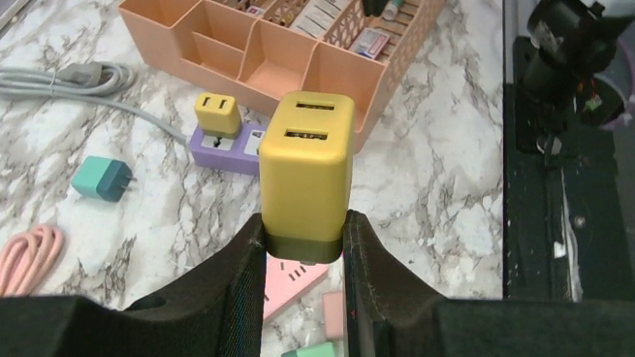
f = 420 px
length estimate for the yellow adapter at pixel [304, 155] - 56 millimeters.
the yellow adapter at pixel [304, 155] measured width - 26 millimeters.
